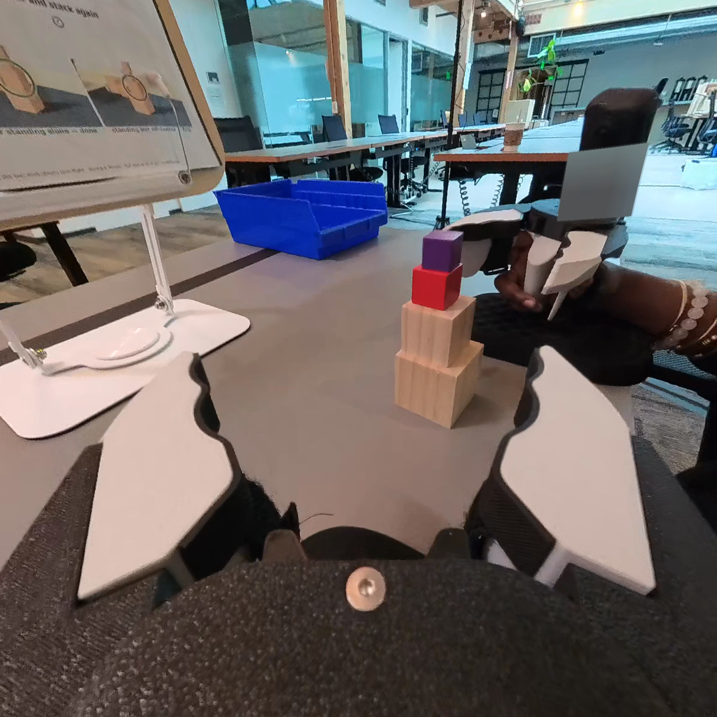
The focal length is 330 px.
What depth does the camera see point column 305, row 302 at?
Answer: 45.5 centimetres
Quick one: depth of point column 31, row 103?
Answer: 25.1 centimetres
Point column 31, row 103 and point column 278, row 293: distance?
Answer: 28.4 centimetres
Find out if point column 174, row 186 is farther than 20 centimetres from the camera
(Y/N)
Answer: Y
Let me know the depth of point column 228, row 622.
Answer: 4.7 centimetres
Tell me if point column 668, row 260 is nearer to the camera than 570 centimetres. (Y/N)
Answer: Y
